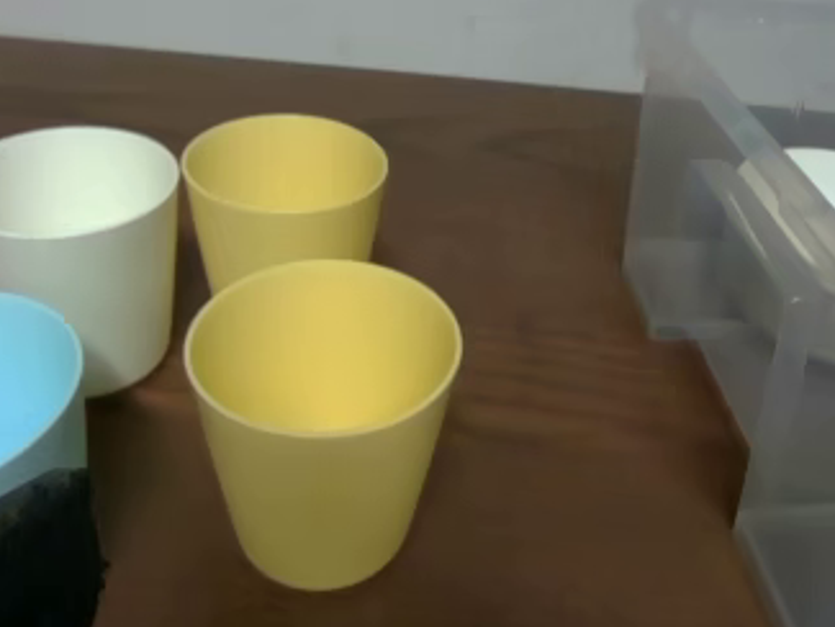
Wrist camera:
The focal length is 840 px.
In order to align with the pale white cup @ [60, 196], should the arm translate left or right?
left
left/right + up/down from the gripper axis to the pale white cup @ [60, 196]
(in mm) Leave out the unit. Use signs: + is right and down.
-164, 65
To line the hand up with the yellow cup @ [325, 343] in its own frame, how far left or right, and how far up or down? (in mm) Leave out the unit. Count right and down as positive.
-51, 86
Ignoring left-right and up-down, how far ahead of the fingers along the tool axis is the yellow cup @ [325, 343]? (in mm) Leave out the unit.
155
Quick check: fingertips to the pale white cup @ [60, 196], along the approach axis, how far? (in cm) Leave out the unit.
22.3
